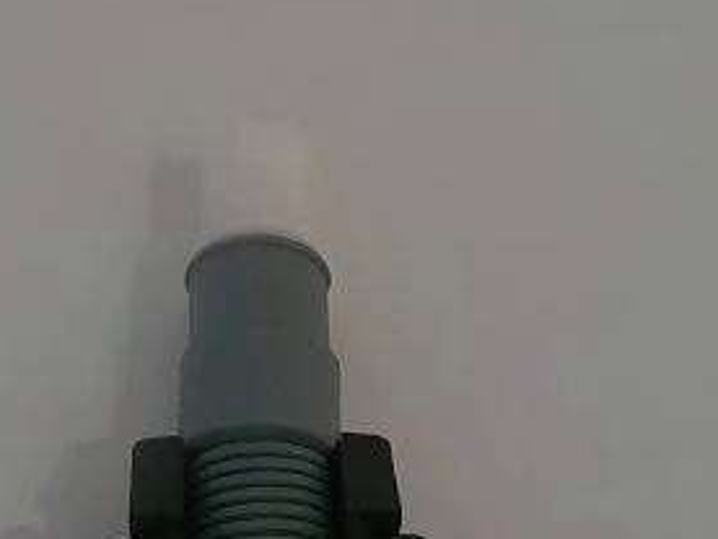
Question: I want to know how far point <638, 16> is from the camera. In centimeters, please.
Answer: approx. 25 centimeters

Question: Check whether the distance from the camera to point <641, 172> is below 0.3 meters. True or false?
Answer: true

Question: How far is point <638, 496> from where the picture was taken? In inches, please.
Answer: approx. 7 inches

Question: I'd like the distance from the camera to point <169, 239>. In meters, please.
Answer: approx. 0.20 meters

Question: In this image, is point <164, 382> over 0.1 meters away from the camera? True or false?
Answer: true

